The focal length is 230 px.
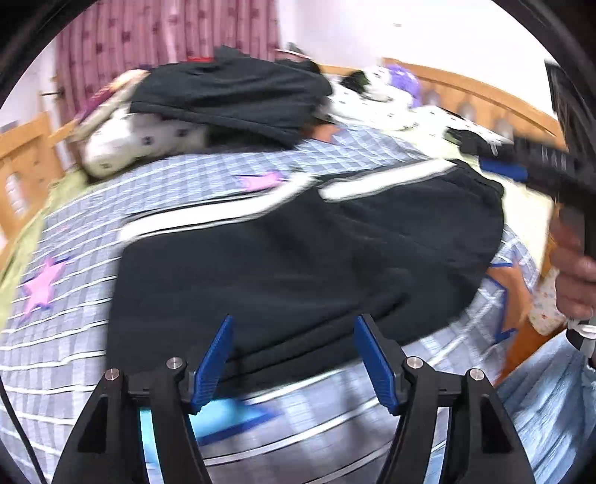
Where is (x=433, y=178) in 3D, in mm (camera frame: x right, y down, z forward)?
(249, -145, 340)

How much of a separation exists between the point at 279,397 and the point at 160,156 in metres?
0.647

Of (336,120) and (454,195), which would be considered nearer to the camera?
(454,195)

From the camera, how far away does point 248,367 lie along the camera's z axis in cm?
14.3

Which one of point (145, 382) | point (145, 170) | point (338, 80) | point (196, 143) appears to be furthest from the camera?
point (338, 80)

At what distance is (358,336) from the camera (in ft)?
0.350

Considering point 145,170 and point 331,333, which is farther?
point 145,170

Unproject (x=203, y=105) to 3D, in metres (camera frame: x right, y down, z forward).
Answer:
(-0.215, -0.362, 0.422)

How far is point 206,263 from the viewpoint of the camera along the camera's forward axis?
21.3 centimetres

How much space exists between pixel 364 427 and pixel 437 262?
0.180m

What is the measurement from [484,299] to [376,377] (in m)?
0.211

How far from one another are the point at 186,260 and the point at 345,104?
31.51 inches

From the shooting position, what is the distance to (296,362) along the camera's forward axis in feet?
0.494

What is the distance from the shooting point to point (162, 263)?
0.209 m

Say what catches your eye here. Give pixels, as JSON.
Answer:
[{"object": "blue checked blanket", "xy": [75, 335]}]

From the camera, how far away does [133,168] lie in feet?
1.471

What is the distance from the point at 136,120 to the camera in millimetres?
420

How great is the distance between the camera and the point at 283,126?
0.469 metres
